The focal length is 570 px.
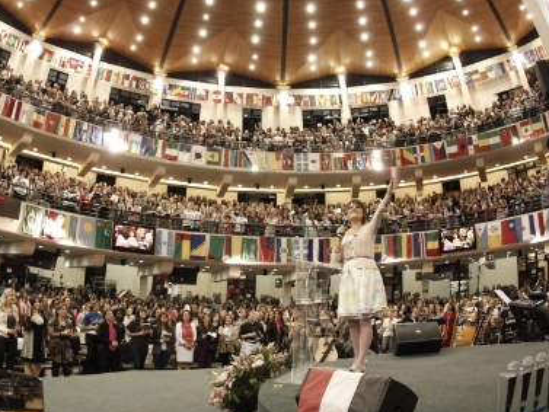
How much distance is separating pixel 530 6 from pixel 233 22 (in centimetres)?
1796

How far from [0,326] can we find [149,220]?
1299 cm

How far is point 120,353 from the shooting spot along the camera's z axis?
34.7 ft

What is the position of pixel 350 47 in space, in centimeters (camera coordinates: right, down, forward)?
(355, -756, 2759)

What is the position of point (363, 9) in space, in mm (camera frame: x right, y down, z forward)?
(3812, -8570, 25309)

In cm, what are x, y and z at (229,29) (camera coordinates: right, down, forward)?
(-211, -816, 2616)

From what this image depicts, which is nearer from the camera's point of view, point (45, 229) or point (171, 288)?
point (45, 229)

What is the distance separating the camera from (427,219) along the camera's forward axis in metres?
23.1

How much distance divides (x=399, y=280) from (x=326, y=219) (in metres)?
4.88

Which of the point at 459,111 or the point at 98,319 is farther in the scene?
the point at 459,111

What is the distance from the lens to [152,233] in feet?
68.4

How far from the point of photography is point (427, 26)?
2639cm

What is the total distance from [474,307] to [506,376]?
36.9ft

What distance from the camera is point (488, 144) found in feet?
78.0

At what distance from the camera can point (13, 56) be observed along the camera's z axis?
76.1 feet

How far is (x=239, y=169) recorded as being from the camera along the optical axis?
25130mm

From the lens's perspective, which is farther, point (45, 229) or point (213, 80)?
point (213, 80)

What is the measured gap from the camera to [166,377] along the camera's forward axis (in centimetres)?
865

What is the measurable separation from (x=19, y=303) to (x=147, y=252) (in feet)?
31.8

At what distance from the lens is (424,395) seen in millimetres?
4642

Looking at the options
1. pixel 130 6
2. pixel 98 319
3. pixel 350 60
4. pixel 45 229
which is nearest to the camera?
pixel 98 319

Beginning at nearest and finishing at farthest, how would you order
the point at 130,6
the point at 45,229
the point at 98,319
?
1. the point at 98,319
2. the point at 45,229
3. the point at 130,6

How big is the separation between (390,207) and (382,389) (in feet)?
72.2
